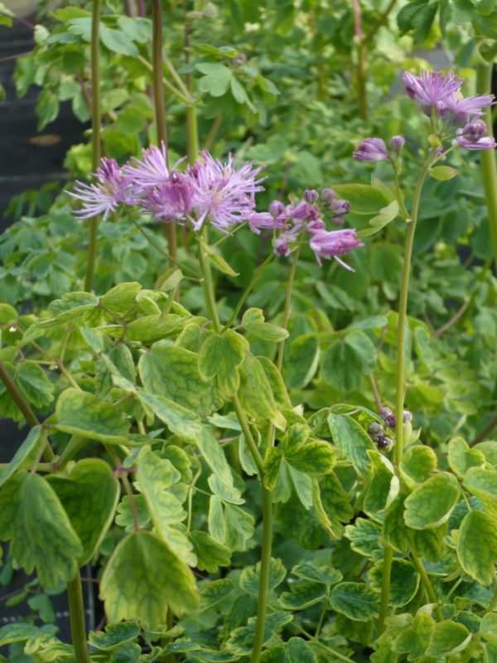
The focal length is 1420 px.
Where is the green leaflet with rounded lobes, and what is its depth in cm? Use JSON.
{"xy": [164, 501], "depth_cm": 42.9}
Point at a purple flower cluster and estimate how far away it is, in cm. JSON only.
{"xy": [216, 202], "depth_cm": 45.9}
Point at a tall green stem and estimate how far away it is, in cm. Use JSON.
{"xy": [401, 373], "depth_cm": 51.6}
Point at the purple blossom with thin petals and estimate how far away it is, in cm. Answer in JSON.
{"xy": [224, 191], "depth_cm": 46.0}
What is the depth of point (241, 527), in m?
0.575
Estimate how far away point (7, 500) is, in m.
0.430
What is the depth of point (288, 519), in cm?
57.3
